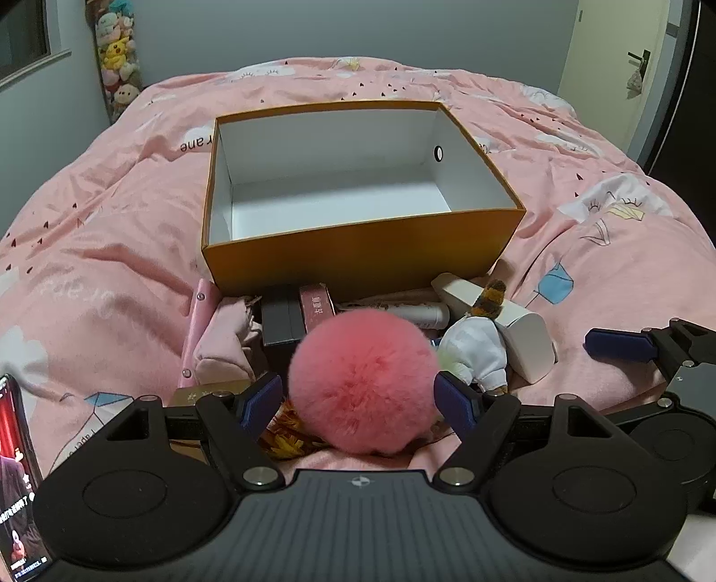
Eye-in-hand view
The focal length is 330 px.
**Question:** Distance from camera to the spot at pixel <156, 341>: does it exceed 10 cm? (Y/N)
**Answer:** Y

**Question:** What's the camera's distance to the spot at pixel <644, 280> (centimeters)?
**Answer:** approx. 21.1 cm

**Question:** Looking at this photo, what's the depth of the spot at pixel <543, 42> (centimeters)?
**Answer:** approx. 164.8 cm

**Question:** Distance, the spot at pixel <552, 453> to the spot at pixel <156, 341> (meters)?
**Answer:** approx. 0.277 m

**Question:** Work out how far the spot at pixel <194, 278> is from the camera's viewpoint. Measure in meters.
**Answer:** approx. 0.306 m

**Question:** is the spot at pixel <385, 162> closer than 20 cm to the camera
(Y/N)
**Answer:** N

